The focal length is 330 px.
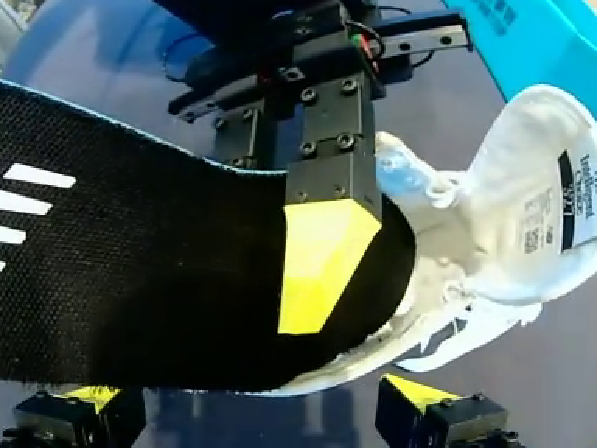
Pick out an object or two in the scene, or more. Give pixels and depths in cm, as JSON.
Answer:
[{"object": "insole", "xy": [55, 254], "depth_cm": 4.3}]

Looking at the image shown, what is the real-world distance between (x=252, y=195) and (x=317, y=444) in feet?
0.59

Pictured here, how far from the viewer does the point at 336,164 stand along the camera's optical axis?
0.290 feet

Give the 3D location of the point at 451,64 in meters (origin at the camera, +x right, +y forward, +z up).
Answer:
(0.184, 0.326, 0.191)

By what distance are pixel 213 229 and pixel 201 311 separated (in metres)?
0.02

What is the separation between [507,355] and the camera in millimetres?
213

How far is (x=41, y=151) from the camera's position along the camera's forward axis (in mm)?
41

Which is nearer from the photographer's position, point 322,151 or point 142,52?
point 322,151

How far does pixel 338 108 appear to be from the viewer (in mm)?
97

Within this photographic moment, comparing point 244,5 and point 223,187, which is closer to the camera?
point 223,187

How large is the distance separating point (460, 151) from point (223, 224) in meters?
0.27

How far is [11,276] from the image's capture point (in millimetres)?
36

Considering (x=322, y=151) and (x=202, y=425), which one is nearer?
(x=322, y=151)

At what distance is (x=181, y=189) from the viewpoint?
6.5 cm

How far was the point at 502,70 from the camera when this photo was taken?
31.2cm

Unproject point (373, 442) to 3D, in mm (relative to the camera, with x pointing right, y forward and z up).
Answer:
(56, 182, -145)

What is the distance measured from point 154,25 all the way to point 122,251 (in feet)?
1.19

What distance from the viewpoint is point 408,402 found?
0.263 feet
